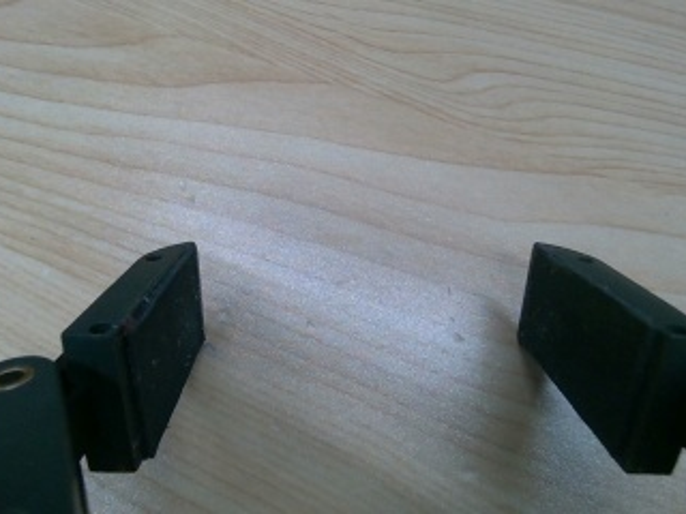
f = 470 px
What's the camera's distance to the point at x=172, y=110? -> 13.4 centimeters
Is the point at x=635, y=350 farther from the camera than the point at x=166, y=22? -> nope
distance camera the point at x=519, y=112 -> 13.8 centimeters
